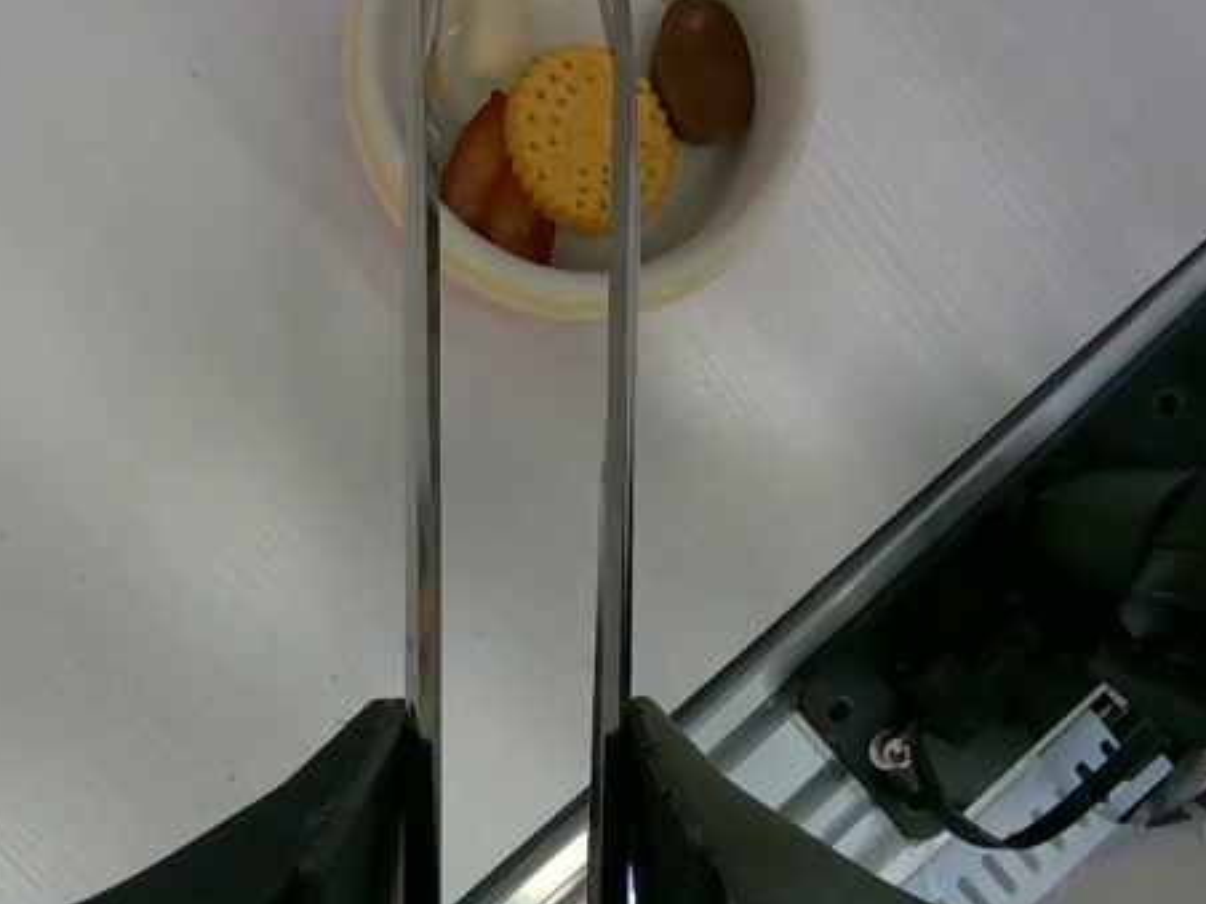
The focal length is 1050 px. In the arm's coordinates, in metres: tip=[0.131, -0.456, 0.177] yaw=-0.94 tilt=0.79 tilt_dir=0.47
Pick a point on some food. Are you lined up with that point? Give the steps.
Food: at (700, 57)
Going straight down, the gripper lands at: (431, 607)
Gap right in the picture ≈ 0.068 m
Gap up in the picture ≈ 0.145 m
Picture right, in the arm's axes = (cos(yaw), sin(yaw)) = (cos(-0.94), sin(-0.94)) = (0.590, -0.808)
Picture up, in the arm's axes = (-sin(yaw), cos(yaw)) = (0.808, 0.590)
Move = gap right · picture right + gap up · picture up = 0.068 · (0.590, -0.808) + 0.145 · (0.808, 0.590) = (0.157, 0.031) m
Goal = tip + move = (0.131, -0.456) + (0.157, 0.031) = (0.288, -0.425) m
Distance to move = √(0.157² + 0.031²) = 0.160 m
Lined up (within 0.02 m)? 0.160 ≥ 0.02, so no
